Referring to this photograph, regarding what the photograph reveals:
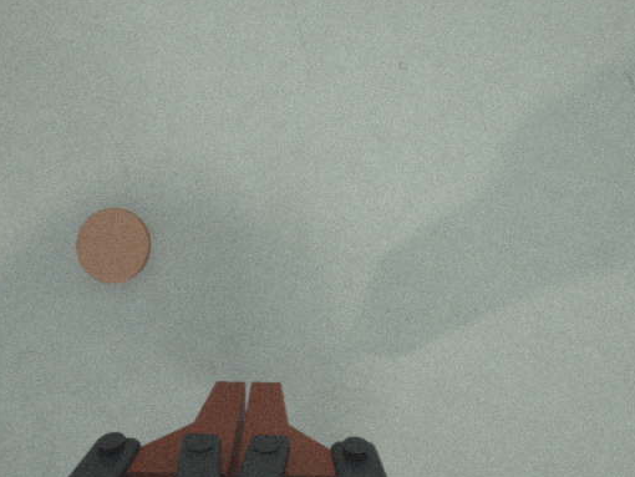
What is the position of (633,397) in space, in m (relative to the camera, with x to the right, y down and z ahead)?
(0.076, 0.038, 0.130)

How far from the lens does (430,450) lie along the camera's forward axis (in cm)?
13.2

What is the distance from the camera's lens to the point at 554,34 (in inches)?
4.99

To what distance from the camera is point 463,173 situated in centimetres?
12.9

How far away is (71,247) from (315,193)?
0.219 feet

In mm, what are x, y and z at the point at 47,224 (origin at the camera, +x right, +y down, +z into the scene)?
(-73, -4, 134)

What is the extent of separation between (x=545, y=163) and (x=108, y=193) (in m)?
0.113

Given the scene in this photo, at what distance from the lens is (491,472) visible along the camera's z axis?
0.433 feet

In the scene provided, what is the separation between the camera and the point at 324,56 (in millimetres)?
129

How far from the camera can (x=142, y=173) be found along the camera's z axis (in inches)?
5.22

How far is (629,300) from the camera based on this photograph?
129mm

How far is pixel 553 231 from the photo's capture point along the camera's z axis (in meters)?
0.129

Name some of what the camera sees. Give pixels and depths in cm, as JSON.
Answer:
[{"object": "coin", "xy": [113, 245], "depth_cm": 13.2}]
